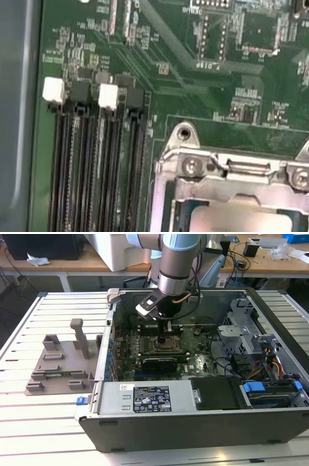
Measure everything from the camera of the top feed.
- distance from camera to the motherboard at pixel (269, 33) (meters): 0.159
- point (101, 38) camera distance (meters): 0.167
- distance from the motherboard at pixel (269, 33) to point (161, 134) (meters): 0.062
- distance point (225, 83) to point (244, 20) (meters): 0.027
- point (101, 38) → point (15, 17) length (meters): 0.033
- point (161, 134) camera range (meters): 0.166
